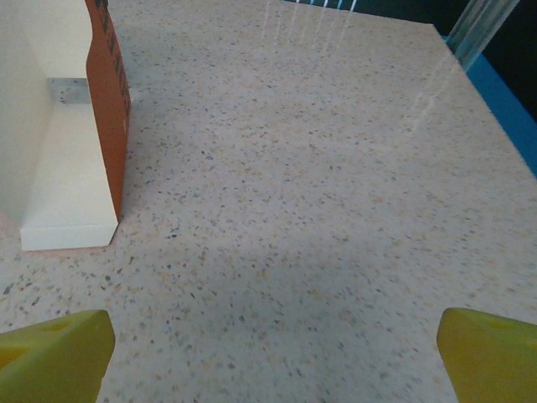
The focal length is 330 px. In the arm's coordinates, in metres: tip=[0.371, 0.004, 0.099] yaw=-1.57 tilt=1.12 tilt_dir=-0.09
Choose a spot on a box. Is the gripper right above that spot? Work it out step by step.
Box: pixel (65, 100)
Where the gripper would land: (241, 382)
Gap right in the image ≈ -0.145 m
Gap up in the image ≈ 0.187 m
Image right, in the arm's axes = (cos(yaw), sin(yaw)) = (cos(-1.57), sin(-1.57)) = (0.001, -1.000)
Image up, in the arm's axes = (-sin(yaw), cos(yaw)) = (1.000, 0.001)
Move = gap right × image right + gap up × image up = -0.145 × (0.001, -1.000) + 0.187 × (1.000, 0.001) = (0.187, 0.145) m
Target = tip + move = (0.371, 0.004) + (0.187, 0.145) = (0.558, 0.149) m
Distance to move = √(0.187² + 0.145²) = 0.237 m
Lined up (within 0.02 m)? 0.237 ≥ 0.02, so no
